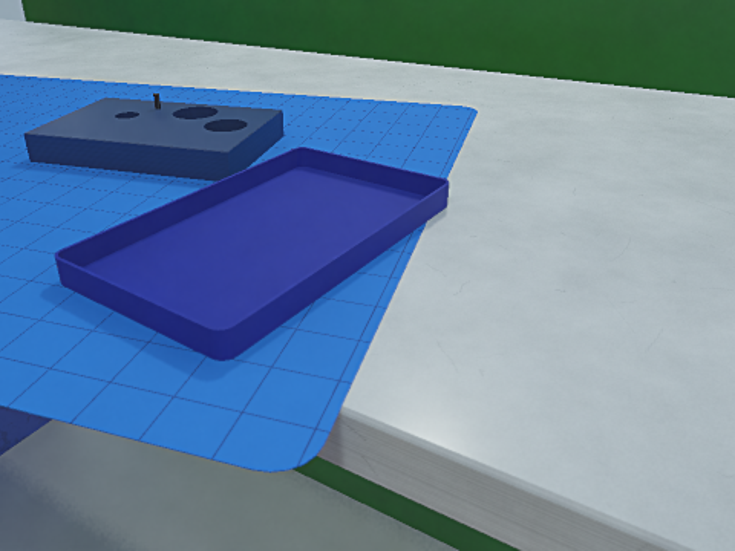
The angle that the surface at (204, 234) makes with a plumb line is 90 deg.
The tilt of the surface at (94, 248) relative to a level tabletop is 90 deg.
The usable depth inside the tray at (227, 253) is 1.3 centimeters.
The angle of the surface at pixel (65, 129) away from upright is 89 deg.
